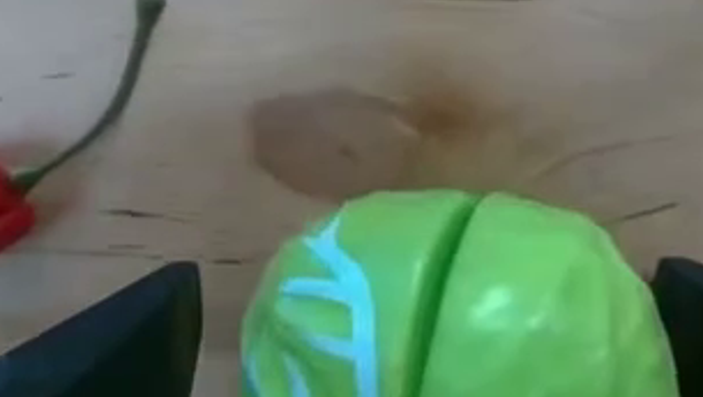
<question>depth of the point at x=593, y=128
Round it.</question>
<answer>About 11 cm</answer>
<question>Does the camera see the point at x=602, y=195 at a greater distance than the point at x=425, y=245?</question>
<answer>Yes</answer>
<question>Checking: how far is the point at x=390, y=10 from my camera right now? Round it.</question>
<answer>About 11 cm</answer>
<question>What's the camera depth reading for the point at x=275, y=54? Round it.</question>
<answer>About 11 cm</answer>
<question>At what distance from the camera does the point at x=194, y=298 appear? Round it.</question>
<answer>About 10 cm</answer>
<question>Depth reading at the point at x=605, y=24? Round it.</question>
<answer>About 11 cm</answer>
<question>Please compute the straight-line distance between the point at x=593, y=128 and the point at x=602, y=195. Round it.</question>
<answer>About 1 cm</answer>
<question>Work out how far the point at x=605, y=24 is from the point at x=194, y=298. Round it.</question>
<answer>About 7 cm</answer>
